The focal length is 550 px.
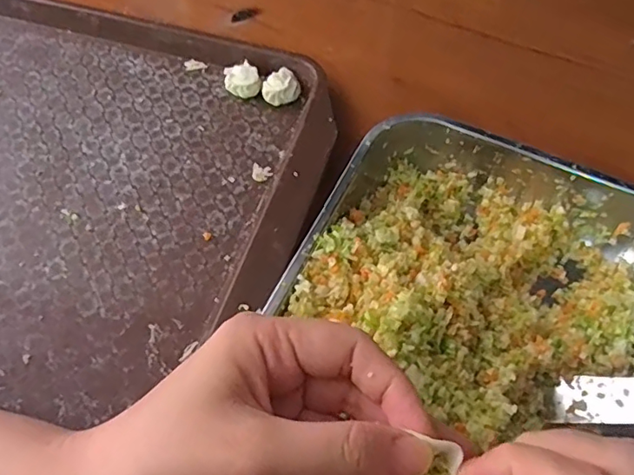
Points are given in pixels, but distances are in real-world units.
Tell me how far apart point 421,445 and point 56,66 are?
1.255ft

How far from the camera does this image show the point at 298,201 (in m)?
0.323

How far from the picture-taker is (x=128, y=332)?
1.008ft

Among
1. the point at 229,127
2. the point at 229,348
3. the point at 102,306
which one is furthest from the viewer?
the point at 229,127

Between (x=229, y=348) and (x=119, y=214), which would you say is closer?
(x=229, y=348)

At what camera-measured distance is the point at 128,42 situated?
0.433 metres

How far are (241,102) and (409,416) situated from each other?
10.62 inches

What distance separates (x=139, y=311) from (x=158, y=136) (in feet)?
0.424

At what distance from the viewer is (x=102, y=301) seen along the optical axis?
0.316 metres

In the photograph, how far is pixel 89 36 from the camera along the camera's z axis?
43.7 centimetres

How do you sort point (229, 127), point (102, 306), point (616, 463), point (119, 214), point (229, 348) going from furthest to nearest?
point (229, 127) > point (119, 214) > point (102, 306) > point (229, 348) > point (616, 463)

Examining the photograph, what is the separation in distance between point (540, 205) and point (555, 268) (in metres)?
0.039

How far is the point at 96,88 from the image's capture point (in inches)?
15.93

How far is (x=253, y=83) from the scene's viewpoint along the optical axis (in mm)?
388

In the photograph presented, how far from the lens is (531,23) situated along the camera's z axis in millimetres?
832

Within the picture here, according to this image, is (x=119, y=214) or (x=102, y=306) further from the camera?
(x=119, y=214)

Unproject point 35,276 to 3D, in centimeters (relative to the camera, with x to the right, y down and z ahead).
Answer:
(-16.7, 2.3, 32.4)

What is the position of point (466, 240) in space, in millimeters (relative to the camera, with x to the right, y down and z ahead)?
(90, 2, 331)

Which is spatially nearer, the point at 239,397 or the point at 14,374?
the point at 239,397

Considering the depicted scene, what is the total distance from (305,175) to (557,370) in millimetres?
173

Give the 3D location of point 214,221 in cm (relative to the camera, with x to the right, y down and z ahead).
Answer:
(-6.4, -1.0, 34.5)

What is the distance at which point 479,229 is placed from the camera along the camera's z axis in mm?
335

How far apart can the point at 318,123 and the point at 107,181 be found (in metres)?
0.143
